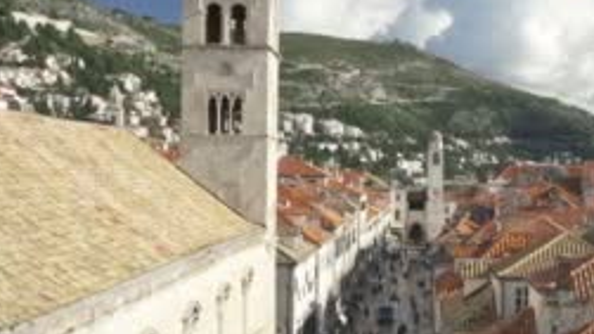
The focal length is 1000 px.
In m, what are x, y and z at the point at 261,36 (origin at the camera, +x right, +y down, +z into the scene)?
(-1.22, -4.71, 37.01)

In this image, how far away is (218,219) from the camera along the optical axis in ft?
110

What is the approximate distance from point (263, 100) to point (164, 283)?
638 inches

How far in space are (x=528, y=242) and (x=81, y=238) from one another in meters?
30.4

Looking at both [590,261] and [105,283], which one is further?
[590,261]

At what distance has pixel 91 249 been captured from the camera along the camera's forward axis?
65.6 ft

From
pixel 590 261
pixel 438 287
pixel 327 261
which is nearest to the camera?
pixel 590 261

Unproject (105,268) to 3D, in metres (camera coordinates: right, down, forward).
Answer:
(-3.52, 1.91, 19.44)

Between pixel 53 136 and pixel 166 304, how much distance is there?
632 centimetres

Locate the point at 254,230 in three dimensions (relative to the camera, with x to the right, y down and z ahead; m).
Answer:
(-1.42, 2.22, 35.11)

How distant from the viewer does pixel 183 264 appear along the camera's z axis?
2387 cm

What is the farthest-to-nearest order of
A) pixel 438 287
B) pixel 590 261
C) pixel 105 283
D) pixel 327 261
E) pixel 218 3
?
1. pixel 327 261
2. pixel 438 287
3. pixel 218 3
4. pixel 590 261
5. pixel 105 283

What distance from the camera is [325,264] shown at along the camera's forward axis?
6436 cm

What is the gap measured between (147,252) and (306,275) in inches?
1261

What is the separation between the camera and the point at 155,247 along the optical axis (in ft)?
77.0

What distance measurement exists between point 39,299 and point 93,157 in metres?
12.3

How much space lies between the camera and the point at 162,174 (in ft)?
110

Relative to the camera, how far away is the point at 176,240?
25.8 meters

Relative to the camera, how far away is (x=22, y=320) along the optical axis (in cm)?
1448

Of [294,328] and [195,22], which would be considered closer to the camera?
[195,22]

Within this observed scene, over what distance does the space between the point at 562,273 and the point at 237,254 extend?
417 inches

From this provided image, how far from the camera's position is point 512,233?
163ft

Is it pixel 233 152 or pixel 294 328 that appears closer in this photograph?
pixel 233 152
